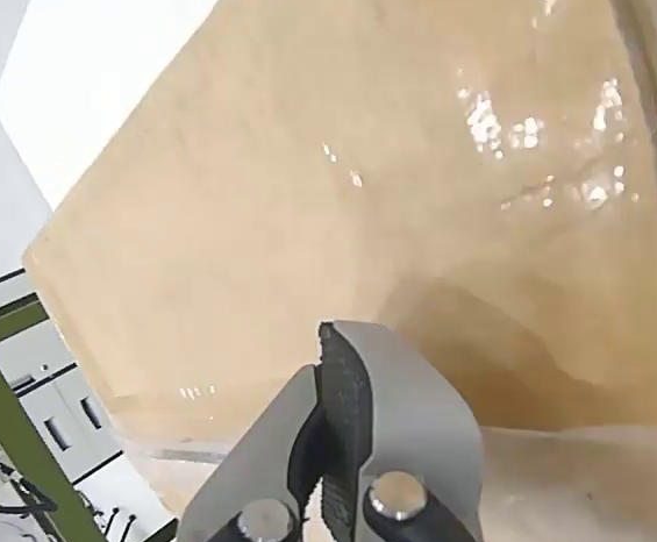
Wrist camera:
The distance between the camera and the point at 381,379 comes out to 100 mm.
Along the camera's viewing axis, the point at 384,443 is 91 mm out.
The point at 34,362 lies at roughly 1748 mm from the camera.
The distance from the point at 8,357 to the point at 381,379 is 1892 mm.
